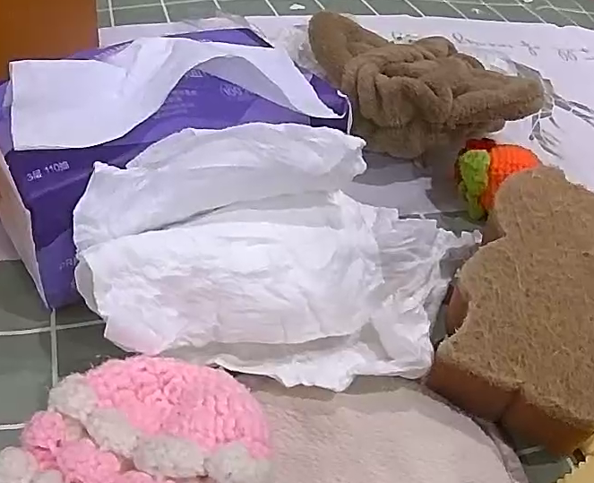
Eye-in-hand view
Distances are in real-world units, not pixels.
**Question:** need distance the spot at pixel (x=211, y=428) to the spot at pixel (x=249, y=310)
**Answer:** ~5.4 cm

**Question:** Any tissues in view?
**Answer:** yes

**Question:** Based on this photo, what's the distance between the spot at pixel (x=125, y=327) and the spot at pixel (x=516, y=296)?
**Answer:** ~14.2 cm

**Question:** I need to know: is the spot at pixel (x=188, y=203) nearer the camera than the small pink hat at (x=142, y=468) is?
**Answer:** no

